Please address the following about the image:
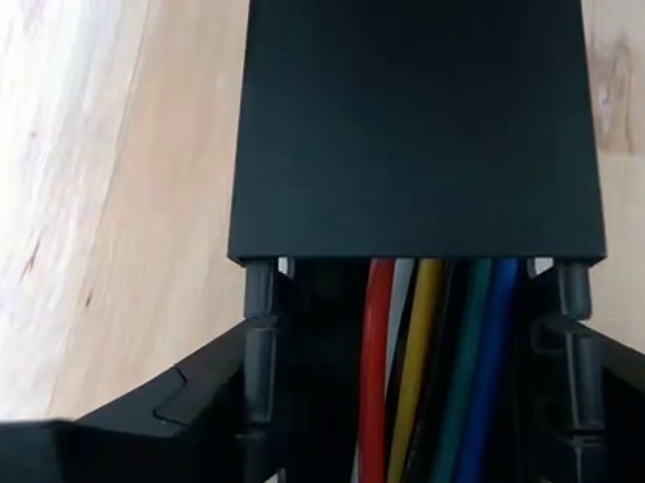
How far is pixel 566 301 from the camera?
70 mm

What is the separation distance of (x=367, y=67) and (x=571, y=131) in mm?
31

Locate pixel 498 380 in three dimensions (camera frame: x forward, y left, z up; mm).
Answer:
(88, -33, -26)

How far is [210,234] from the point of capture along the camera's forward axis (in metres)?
0.110

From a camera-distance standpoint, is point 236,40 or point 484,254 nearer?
point 484,254

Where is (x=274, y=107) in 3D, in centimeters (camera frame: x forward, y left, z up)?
(7.3, 0.7, 2.0)

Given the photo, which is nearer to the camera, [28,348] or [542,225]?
[542,225]

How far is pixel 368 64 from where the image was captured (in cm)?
7.3

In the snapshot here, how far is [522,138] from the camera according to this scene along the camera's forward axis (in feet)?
0.224

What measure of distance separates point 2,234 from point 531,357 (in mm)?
117

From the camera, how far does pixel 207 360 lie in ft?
0.258

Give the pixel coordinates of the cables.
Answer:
(429,380)

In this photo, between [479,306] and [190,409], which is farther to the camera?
[479,306]

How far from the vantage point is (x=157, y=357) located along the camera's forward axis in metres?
0.107

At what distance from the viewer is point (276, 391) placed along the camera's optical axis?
7.4 cm

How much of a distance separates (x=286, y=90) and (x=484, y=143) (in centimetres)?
3.0

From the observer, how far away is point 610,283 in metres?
0.093

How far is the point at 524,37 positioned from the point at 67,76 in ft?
0.348
